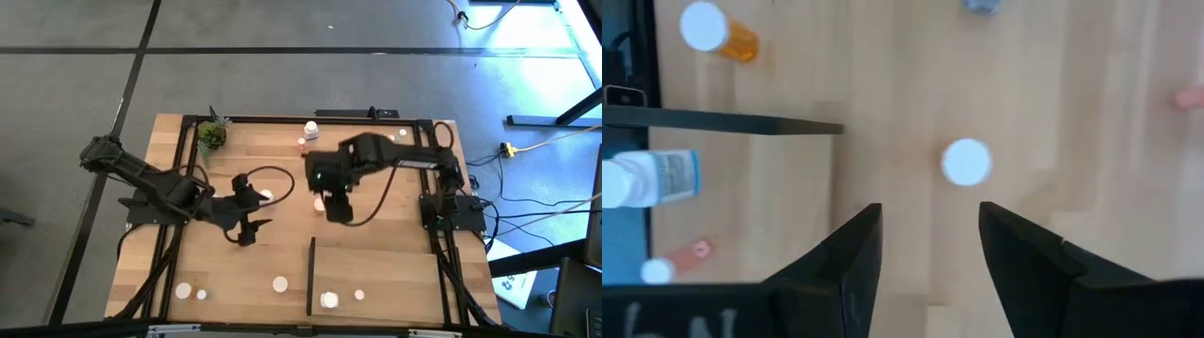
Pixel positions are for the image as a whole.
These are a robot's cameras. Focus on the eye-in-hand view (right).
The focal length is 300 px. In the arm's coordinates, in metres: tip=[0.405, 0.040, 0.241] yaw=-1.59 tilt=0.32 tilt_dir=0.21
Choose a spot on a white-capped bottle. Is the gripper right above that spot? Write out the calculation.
White-capped bottle: at (965, 162)
Where the gripper would land: (928, 174)
Offset right in the picture ≈ 0.035 m
Offset up in the picture ≈ 0.018 m
Picture right, in the arm's axes = (cos(yaw), sin(yaw)) = (cos(-1.59), sin(-1.59)) = (-0.019, -1.000)
Picture up, in the arm's axes = (-sin(yaw), cos(yaw)) = (1.000, -0.019)
Move = offset right * picture right + offset up * picture up = 0.035 * (-0.019, -1.000) + 0.018 * (1.000, -0.019) = (0.017, -0.035) m
New position = tip + move = (0.405, 0.040) + (0.017, -0.035) = (0.422, 0.005) m
Distance to move = sqrt(0.017^2 + (-0.035)^2) = 0.039 m
Lined up (within 0.02 m)? 0.039 >= 0.02, so no
